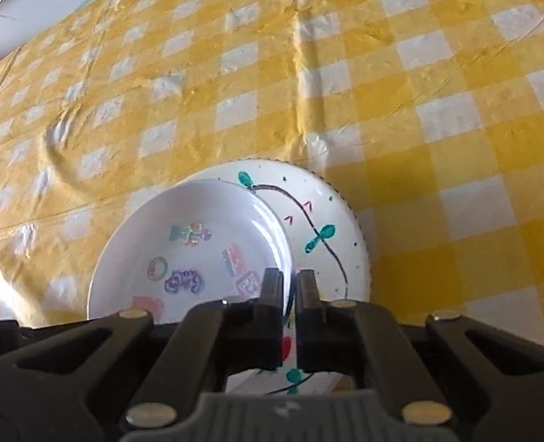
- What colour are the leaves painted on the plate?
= The leaves are green.
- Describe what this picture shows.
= A black gripper reaches over a white bowl with small coloured designs, which rests on a plate with a painted vine on a checked cloth.
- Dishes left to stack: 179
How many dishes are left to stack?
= 179 dishes
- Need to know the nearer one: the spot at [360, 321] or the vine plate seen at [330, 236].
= spot at [360, 321]
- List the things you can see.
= bowl, plate, checked tablecloth, black gripper
